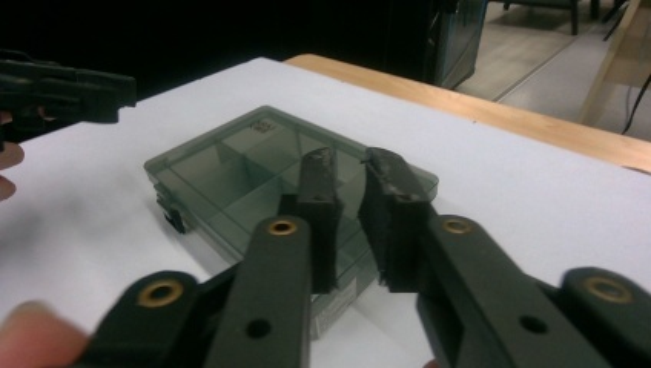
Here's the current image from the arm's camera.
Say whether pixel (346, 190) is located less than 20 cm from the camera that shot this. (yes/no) No
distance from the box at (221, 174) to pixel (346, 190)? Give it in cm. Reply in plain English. My estimate is 10.6 cm.
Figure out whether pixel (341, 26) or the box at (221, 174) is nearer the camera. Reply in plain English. Pretty sure it's the box at (221, 174).
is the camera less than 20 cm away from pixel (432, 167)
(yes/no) No
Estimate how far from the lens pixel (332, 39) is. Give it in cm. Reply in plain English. Approximately 120.4 cm.
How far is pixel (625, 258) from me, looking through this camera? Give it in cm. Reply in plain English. I'd say 22.6 cm.
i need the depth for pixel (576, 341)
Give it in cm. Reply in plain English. It's roughly 4.5 cm from the lens.
